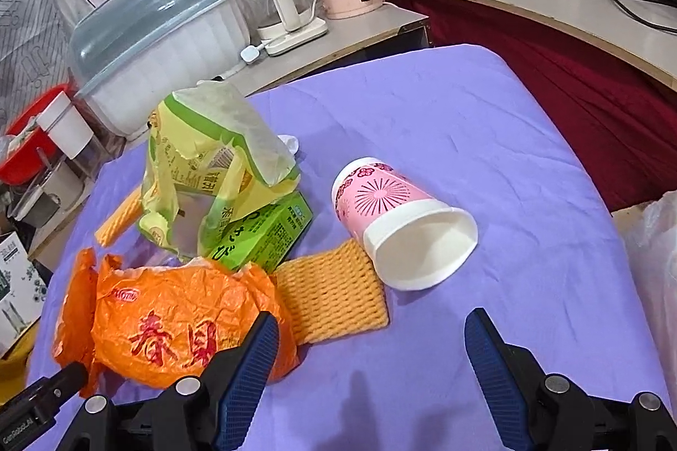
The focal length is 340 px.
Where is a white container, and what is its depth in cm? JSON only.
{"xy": [417, 240], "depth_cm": 19.3}
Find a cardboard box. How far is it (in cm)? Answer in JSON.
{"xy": [260, 237], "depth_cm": 23.5}
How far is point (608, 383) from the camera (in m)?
0.15
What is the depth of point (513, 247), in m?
0.22
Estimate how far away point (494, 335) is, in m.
0.09
